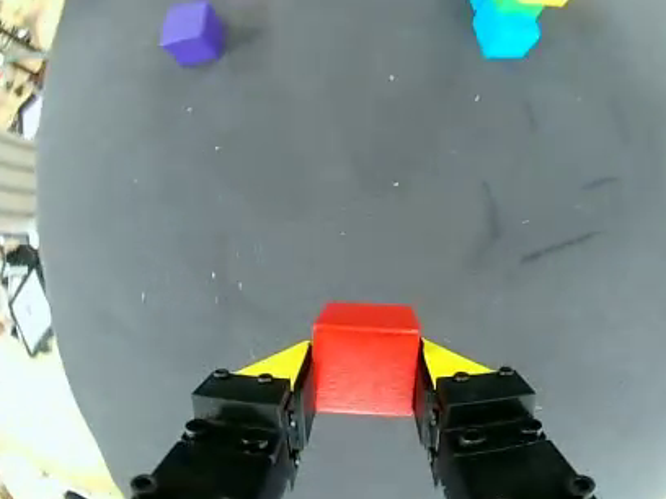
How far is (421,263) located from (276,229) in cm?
8.4

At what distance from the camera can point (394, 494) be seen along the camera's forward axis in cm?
19.6

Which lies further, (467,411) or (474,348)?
(474,348)

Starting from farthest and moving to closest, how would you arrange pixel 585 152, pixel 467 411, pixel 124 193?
pixel 124 193 → pixel 585 152 → pixel 467 411

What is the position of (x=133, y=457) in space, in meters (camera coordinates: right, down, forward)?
(-0.172, 0.176, 0.214)

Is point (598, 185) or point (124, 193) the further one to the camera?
point (124, 193)

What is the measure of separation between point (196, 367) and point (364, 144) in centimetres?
17.4

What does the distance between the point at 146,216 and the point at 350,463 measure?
0.681ft

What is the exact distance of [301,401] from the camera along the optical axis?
86 mm

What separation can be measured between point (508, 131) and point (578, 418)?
212 mm

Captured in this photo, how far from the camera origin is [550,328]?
7.20 inches

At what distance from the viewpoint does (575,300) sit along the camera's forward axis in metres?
0.181

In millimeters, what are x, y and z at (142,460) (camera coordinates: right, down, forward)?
(-162, 176, 213)

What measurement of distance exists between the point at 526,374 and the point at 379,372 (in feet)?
0.485

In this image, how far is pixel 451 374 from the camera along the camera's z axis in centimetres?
8.1

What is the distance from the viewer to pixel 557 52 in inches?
6.82

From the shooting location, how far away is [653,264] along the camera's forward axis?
0.173 meters

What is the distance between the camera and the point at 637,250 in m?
0.174

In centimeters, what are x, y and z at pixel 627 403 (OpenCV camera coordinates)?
(22.6, 13.2, 17.9)

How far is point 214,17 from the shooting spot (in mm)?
176

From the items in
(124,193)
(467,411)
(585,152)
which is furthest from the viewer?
(124,193)

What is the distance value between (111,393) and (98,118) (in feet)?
0.681

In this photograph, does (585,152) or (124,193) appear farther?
(124,193)
